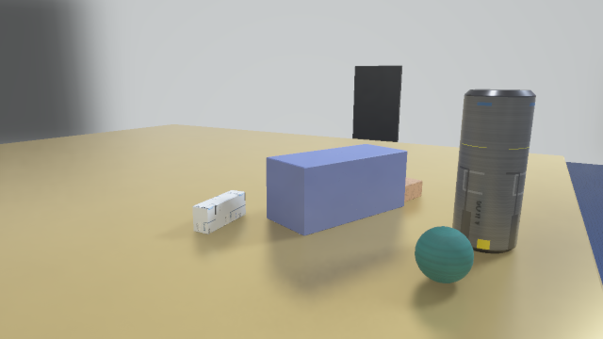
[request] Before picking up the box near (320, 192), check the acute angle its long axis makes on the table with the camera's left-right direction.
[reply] 38 degrees
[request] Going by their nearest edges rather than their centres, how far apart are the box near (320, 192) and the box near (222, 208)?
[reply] 1 inch
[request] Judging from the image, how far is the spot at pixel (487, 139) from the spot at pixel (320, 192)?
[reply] 6 inches
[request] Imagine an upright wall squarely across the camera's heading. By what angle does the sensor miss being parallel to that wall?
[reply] 12 degrees
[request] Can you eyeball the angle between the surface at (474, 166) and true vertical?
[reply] 0 degrees
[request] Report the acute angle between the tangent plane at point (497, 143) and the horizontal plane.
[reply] 90 degrees
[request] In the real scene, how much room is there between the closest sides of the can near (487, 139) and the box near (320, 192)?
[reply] 3 inches
